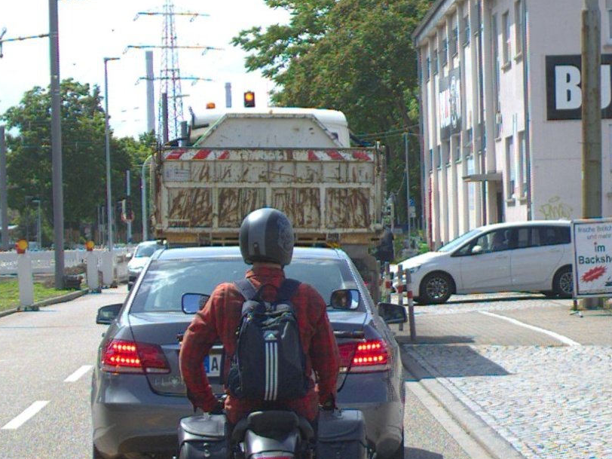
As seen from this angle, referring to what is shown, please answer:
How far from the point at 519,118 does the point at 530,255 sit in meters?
13.4

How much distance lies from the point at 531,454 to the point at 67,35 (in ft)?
197

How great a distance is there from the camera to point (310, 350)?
433 inches

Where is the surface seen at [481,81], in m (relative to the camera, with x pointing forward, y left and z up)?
(74.40, -5.06, 4.22)

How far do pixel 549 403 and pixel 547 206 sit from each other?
35.7 meters

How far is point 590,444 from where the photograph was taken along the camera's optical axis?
18376 millimetres

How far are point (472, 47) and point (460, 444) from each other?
198 ft

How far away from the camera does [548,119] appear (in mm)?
58172

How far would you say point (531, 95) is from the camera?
61.2 metres

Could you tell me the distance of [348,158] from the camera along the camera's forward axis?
27979mm

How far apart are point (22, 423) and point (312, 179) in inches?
295

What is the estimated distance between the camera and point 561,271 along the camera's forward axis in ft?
173

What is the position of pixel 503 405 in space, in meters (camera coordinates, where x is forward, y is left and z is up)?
(22.45, -1.72, -1.52)

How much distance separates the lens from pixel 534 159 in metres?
62.3

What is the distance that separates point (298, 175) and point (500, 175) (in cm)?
3572

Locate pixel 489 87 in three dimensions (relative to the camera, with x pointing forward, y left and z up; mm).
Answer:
(74486, -5287, 4069)

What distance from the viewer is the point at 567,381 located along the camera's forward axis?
2540 centimetres

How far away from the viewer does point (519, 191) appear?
6594 cm
